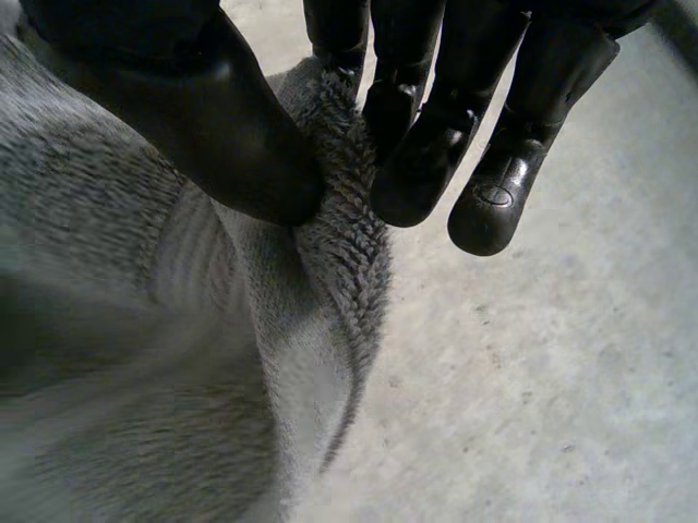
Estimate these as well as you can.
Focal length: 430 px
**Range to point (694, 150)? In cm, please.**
Its depth is about 85.9 cm.

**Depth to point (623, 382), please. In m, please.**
Looks like 0.645 m.

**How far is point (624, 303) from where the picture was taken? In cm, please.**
69.6 cm from the camera.

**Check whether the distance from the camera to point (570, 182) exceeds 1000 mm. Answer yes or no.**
No

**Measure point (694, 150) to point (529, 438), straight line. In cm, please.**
70.3 cm or so.

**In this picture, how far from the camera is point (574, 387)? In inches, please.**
24.6 in from the camera.

